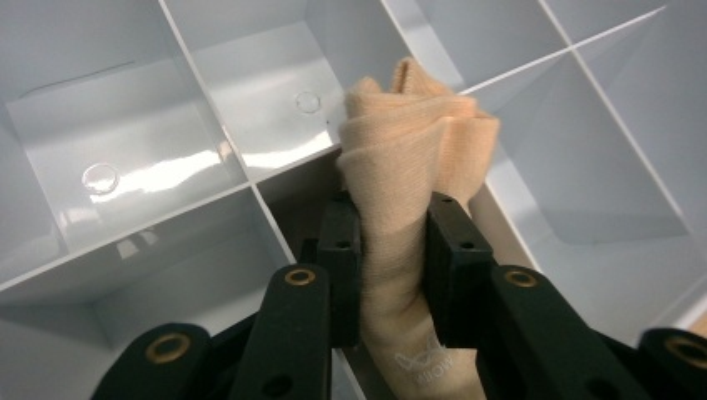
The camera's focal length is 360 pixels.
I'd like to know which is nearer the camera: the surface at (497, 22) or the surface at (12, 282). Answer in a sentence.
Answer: The surface at (12, 282) is nearer.
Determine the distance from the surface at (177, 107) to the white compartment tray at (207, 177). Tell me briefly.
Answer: 0.032 metres or so.
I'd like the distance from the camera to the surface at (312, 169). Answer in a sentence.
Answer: It's roughly 0.104 metres from the lens.
